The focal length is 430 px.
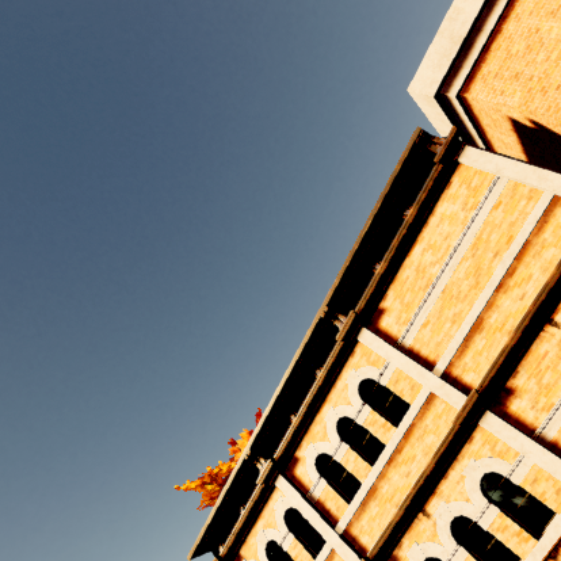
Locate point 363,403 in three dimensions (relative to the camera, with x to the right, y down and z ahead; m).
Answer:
(1.76, 2.58, 8.80)

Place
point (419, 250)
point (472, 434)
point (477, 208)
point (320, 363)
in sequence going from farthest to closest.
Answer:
point (320, 363) > point (419, 250) > point (477, 208) > point (472, 434)

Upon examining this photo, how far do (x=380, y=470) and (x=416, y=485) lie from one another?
0.80m

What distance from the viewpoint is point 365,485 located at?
841 cm

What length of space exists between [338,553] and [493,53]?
1029 centimetres

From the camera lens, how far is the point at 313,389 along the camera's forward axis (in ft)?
30.8

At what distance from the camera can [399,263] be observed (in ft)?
29.0

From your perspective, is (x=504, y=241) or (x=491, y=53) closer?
(x=504, y=241)

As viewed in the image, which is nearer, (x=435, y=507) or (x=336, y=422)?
(x=435, y=507)

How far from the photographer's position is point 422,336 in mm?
8325

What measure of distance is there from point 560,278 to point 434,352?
8.02 ft

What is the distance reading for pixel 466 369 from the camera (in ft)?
25.3

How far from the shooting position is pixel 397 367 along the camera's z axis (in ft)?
27.9

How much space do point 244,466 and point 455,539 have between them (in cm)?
493

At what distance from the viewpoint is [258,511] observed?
9.94 m

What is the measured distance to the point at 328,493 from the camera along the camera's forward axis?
897 cm

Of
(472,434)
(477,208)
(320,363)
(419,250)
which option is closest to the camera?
(472,434)

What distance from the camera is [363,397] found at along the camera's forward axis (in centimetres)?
901

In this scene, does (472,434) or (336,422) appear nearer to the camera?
(472,434)

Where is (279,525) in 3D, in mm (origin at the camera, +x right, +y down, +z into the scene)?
(21, 5626, 9555)

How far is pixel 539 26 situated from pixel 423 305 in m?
5.43

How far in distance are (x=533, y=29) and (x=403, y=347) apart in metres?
6.30

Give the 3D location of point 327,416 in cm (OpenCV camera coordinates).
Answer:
(106, 301, 926)
